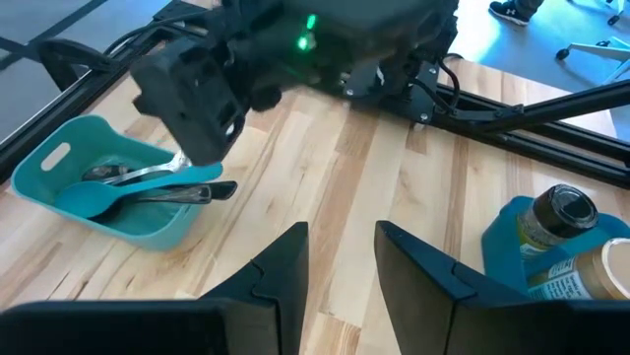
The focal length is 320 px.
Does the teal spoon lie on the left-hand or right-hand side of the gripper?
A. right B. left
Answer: B.
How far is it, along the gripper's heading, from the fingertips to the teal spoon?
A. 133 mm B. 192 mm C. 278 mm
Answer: B.
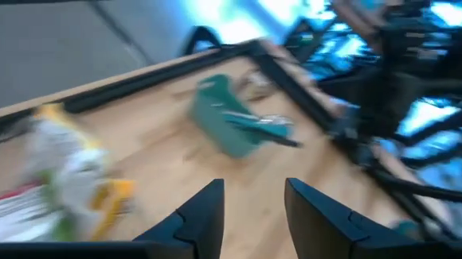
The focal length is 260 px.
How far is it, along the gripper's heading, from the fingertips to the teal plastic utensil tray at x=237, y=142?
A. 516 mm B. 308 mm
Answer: B.
